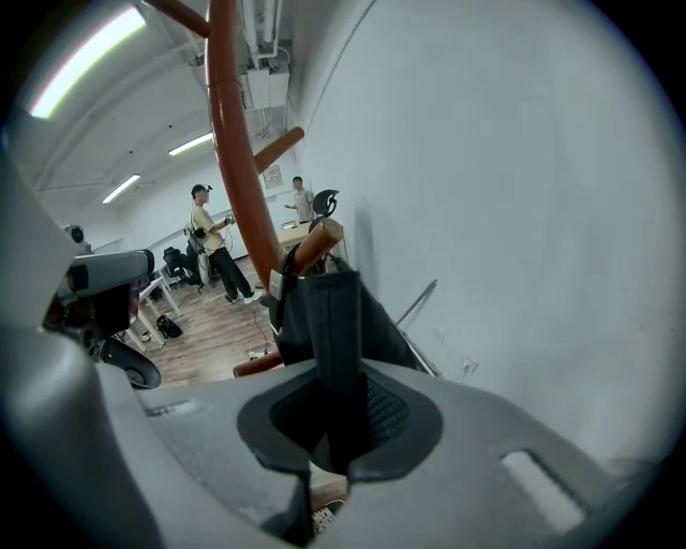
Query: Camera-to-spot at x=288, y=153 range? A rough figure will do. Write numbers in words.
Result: Thirteen feet
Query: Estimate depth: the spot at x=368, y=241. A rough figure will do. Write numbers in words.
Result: Four feet
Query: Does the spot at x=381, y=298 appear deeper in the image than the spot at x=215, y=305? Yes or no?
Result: No
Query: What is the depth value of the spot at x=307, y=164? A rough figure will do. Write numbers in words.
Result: Nine feet
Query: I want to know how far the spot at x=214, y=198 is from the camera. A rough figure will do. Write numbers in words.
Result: Eleven feet
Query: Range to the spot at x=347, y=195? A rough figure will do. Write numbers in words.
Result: Five feet
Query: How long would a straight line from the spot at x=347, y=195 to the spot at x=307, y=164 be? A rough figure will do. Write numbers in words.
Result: Six feet
